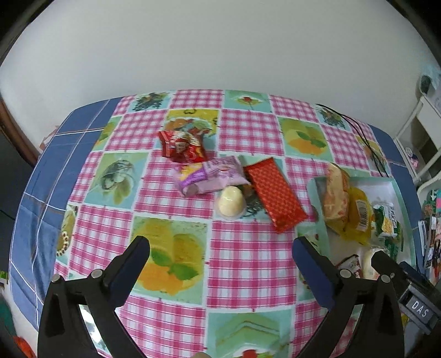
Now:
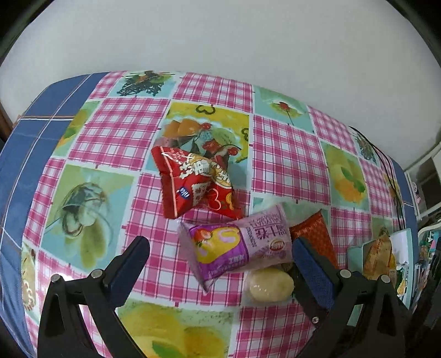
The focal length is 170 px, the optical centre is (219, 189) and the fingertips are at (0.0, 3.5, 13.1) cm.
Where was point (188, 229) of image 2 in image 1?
[177, 169]
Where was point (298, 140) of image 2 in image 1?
[255, 119]
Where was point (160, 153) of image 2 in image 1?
[161, 134]
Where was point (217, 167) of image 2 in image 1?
[190, 135]
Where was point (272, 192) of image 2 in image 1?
[233, 150]
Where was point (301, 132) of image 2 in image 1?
[259, 113]
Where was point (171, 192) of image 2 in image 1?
[166, 150]
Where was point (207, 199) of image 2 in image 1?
[186, 152]
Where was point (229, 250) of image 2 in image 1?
[195, 171]
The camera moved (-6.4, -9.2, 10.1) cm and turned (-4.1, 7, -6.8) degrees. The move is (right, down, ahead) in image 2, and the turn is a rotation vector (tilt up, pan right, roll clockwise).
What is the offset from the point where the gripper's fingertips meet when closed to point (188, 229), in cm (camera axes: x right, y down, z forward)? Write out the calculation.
Match in image 1: (177, 169)
Lens distortion: small
With the camera's turn undone = (177, 169) rotated by (4.1, -7, 6.8) degrees = (157, 149)
Disparity in y = 149 - 229 = -80 px
Pixels from centre = 149 - 189 = -40 px
Depth = (focal length * move down - pixels from centre * move ahead) / disparity = (170 * (-9.2) - (-40) * 10.1) / (-80) = (-1564 - (-404)) / (-80) = -1160 / (-80) = 14.5 cm
Right of the camera ≈ -2.8 cm
Down from the camera ≈ 3.5 cm
From the fingertips = (right, down, depth) - fingertips = (-2.8, 3.5, 14.5) - (0.0, 3.5, 13.1) = (-2.8, 0.0, 1.4) cm
If I closed now, would that point be between the fingertips? maybe
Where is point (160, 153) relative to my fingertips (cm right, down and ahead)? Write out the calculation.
Match in image 1: (161, 134)
Lens distortion: too large to triangulate
Estimated depth ≈ 14.2 cm
Right of the camera ≈ -5.3 cm
Down from the camera ≈ -3.2 cm
From the fingertips = (right, down, depth) - fingertips = (-5.3, -3.2, 14.2) - (0.0, 3.5, 13.1) = (-5.3, -6.7, 1.1) cm
If I closed now, would that point be between the fingertips? no
